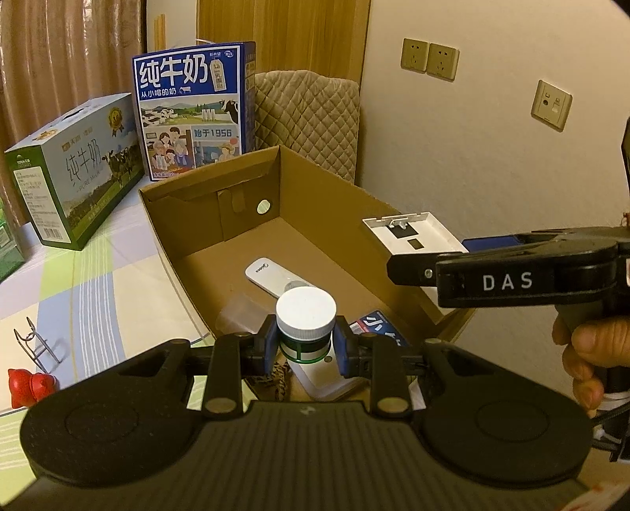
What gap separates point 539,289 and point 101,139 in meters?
0.599

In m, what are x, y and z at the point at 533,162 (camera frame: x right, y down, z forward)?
(0.502, -0.197, 0.491)

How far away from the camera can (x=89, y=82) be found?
834 mm

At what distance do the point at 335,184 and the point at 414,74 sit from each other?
55.0 centimetres

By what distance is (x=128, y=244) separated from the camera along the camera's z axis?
0.416m

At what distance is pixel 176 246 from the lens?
38.2 cm

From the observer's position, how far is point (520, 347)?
649mm

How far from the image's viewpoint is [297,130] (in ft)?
2.269

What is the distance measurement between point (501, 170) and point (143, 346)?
767 millimetres

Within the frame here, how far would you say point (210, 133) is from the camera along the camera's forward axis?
1.628 ft

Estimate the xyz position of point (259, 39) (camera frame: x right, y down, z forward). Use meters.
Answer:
(-0.110, -0.484, 0.540)

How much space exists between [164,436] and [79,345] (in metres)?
0.353

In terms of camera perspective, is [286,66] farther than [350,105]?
No

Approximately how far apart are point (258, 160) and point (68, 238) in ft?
1.143

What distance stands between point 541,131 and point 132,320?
81.2cm

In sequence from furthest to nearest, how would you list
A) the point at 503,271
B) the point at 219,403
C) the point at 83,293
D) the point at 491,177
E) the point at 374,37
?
the point at 374,37 > the point at 491,177 > the point at 83,293 > the point at 503,271 > the point at 219,403

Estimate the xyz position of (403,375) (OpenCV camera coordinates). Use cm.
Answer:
(2.7, 3.5, 7.3)

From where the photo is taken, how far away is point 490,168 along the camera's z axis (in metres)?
0.592

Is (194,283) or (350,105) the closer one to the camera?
(194,283)

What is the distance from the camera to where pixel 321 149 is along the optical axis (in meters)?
0.760

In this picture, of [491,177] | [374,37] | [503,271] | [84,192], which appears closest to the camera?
[503,271]

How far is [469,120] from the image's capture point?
0.585 m

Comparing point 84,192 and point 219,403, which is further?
point 84,192
